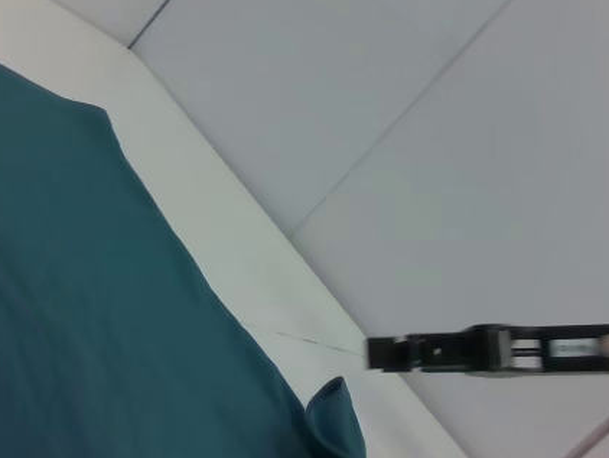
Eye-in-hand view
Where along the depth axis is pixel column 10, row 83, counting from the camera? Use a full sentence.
The image puts pixel column 10, row 83 at a depth of 70.3 centimetres.
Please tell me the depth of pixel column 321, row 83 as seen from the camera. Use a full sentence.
Relative to the camera, pixel column 321, row 83 sits at a depth of 104.0 centimetres.
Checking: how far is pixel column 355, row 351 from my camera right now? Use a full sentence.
Pixel column 355, row 351 appears at a camera distance of 86.7 centimetres.
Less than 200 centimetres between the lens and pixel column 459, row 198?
yes
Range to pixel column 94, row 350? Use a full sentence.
The camera is separated from pixel column 94, row 350 by 47.4 centimetres.
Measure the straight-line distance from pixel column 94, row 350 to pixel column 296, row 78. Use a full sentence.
Measured point to point, pixel column 94, row 350 and pixel column 296, row 78 are 64.4 centimetres apart.
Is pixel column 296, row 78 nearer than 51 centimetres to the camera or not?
no
